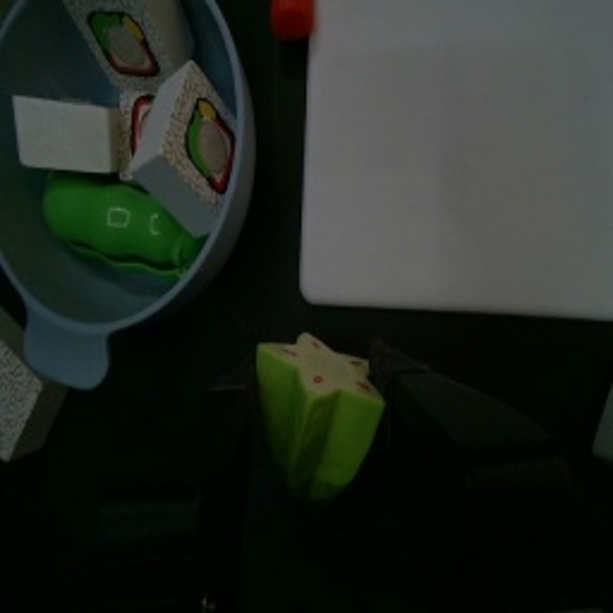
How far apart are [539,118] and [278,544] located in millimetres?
186

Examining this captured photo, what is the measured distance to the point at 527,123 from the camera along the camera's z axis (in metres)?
0.161

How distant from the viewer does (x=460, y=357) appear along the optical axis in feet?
0.550

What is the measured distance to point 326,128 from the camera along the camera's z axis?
0.175 meters

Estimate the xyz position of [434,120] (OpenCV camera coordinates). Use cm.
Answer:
(5.7, -6.4, 16.8)

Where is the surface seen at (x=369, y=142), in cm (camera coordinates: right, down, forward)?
(2.9, -5.7, 17.2)

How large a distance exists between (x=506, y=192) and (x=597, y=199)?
37 millimetres

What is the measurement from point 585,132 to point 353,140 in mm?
97

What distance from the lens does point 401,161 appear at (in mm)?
170

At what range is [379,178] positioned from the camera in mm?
171

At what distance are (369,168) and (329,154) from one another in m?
0.020

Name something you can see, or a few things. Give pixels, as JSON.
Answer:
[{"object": "starfruit", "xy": [319, 415]}, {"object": "grey bowl", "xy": [99, 314]}, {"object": "white cutting board", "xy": [468, 147]}, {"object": "black desk", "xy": [274, 221]}]

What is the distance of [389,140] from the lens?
0.560ft

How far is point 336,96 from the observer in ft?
0.575

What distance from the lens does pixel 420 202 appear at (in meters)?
0.168
